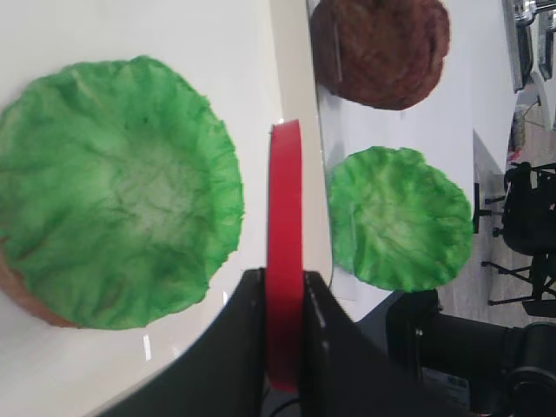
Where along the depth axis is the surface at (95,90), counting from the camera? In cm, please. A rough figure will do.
17 centimetres

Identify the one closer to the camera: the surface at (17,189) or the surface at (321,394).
the surface at (321,394)

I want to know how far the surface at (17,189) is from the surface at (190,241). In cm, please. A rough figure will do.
8 centimetres

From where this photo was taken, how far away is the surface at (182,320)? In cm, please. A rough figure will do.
24 centimetres

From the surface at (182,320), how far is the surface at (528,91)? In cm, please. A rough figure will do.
160 centimetres

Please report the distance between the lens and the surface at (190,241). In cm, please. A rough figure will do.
21 centimetres

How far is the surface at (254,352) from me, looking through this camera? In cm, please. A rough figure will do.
8 centimetres

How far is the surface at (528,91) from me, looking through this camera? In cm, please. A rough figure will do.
148 centimetres

